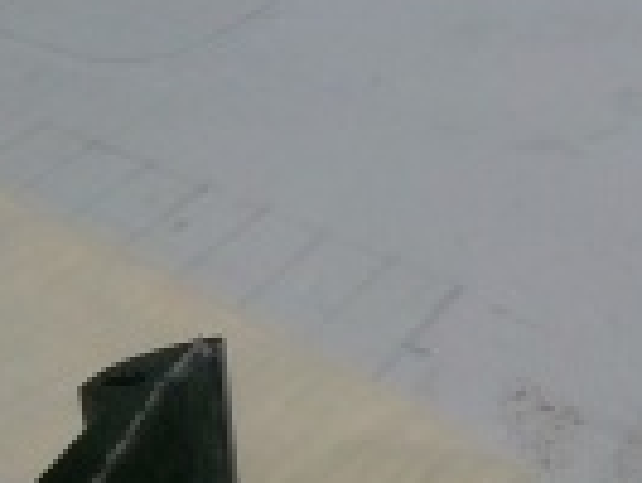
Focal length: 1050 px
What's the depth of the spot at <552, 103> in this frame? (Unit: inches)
12.3 in.
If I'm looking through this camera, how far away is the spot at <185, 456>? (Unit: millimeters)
97 mm.
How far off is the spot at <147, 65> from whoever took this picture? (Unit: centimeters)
34.2 cm.
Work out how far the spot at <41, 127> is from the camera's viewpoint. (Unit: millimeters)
315 mm.
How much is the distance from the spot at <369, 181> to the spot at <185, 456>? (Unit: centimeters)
19.3 cm.
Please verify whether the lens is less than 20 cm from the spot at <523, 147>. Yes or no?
No.
